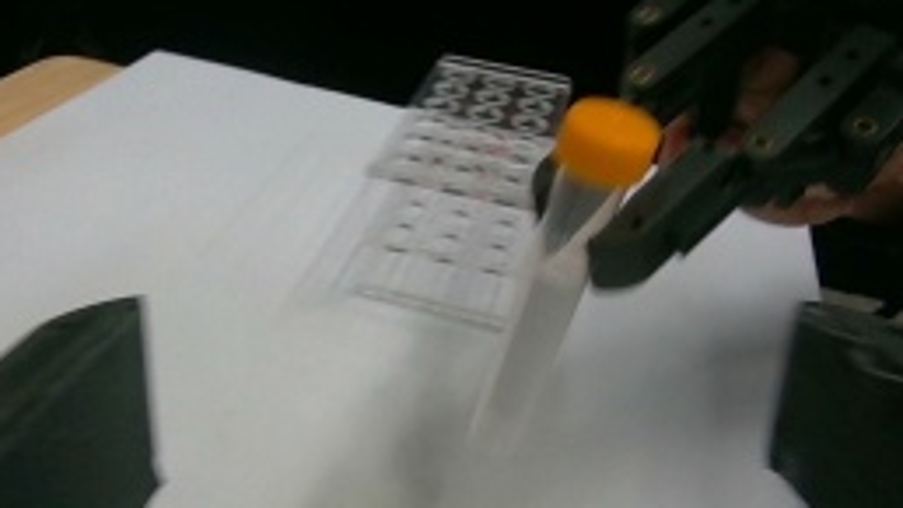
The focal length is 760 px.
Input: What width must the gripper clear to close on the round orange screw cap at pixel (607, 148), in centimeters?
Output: 2.1 cm or so.
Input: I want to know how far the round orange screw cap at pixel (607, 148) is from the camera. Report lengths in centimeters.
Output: It's about 16.2 cm away.
